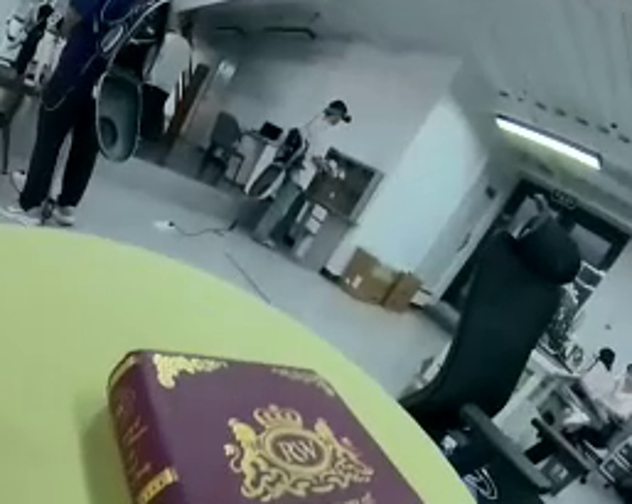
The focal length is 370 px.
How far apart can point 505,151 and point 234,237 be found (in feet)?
11.914

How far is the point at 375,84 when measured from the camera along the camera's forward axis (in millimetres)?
4204

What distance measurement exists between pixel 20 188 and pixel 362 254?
312.3 cm

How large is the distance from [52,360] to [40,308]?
0.059 meters

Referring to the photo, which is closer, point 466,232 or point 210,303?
point 210,303

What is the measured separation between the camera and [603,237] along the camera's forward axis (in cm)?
417.5

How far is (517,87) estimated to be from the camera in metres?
3.618

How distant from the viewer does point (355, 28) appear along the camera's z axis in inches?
168.93

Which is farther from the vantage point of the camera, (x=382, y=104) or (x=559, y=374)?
(x=382, y=104)

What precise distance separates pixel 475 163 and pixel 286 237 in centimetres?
249.3

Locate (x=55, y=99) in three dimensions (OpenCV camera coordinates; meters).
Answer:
(-1.277, -0.831, 1.637)

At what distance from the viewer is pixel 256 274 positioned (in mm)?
3034

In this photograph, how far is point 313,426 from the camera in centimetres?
21.5

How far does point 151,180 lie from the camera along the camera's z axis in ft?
11.178

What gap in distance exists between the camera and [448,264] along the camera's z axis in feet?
17.061

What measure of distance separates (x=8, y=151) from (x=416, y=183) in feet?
12.371

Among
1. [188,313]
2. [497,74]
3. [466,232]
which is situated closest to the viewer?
[188,313]

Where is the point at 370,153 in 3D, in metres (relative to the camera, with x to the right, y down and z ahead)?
(0.580, -1.073, 4.072)

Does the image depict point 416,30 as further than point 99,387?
Yes

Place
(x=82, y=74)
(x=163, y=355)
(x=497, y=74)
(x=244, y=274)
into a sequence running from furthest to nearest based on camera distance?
(x=497, y=74) → (x=244, y=274) → (x=82, y=74) → (x=163, y=355)

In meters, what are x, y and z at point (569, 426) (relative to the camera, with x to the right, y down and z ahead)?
(2.133, 1.332, 2.504)

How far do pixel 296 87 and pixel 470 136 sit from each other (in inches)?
90.58

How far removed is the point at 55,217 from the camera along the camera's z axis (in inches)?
75.13
